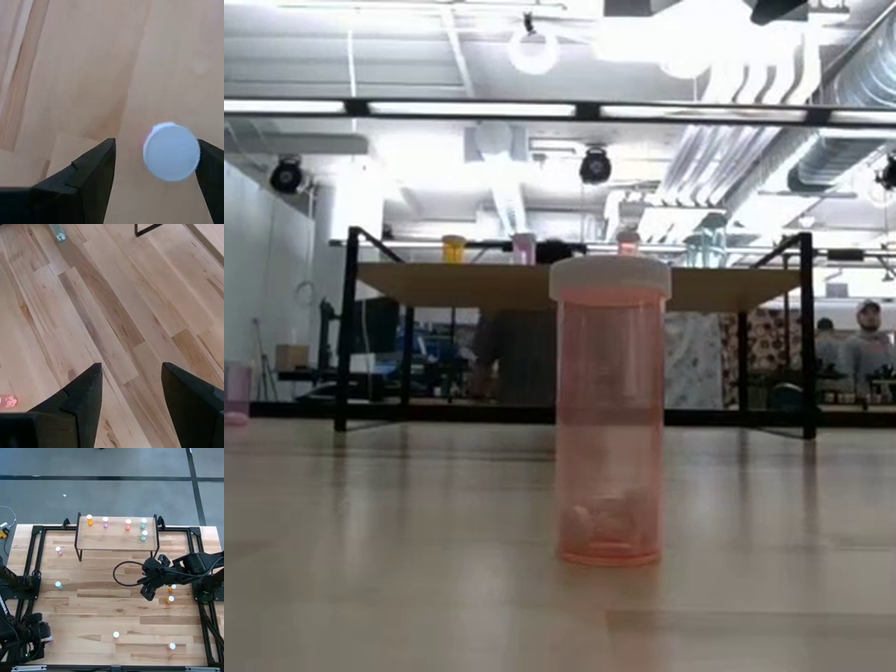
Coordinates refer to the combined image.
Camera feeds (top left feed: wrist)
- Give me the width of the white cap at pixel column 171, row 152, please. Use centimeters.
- 2.5 centimeters.
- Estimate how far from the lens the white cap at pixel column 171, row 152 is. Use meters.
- 0.088 meters.
